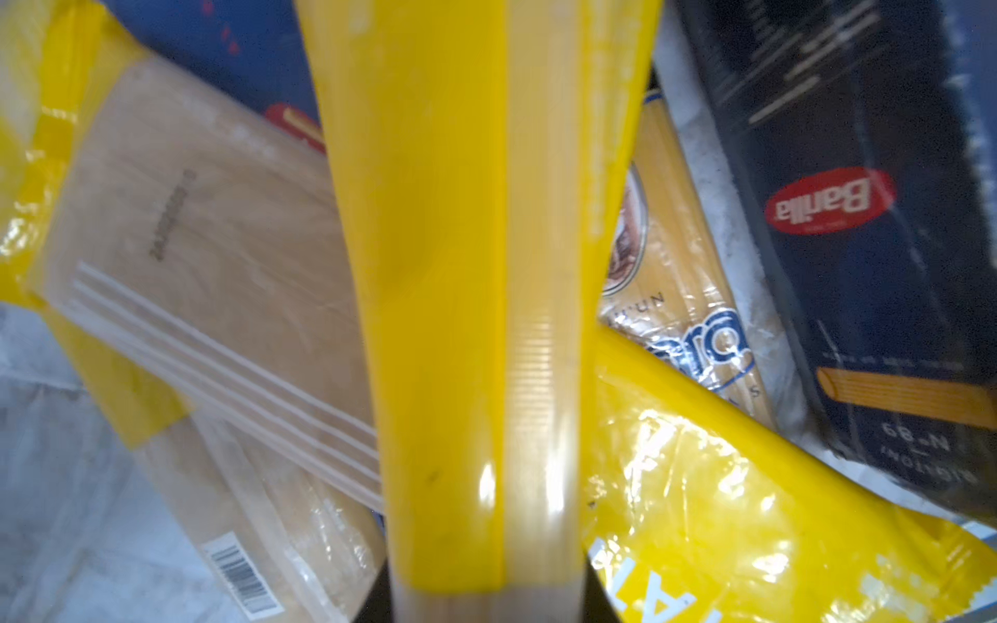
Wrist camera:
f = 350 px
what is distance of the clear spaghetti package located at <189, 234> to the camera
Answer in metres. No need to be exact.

0.09 metres

